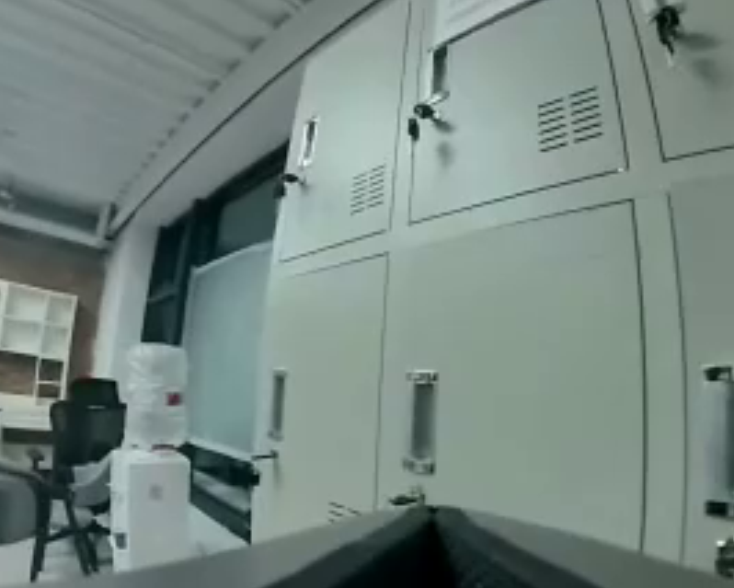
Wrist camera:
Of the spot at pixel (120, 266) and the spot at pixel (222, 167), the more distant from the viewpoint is the spot at pixel (120, 266).
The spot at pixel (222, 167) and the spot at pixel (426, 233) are 2.83 meters apart.
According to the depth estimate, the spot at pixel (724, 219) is 0.25 meters from the camera.
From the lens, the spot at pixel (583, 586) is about 0.06 meters away.
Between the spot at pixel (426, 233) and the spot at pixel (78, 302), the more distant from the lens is the spot at pixel (78, 302).
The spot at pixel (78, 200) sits 4.17 meters from the camera.
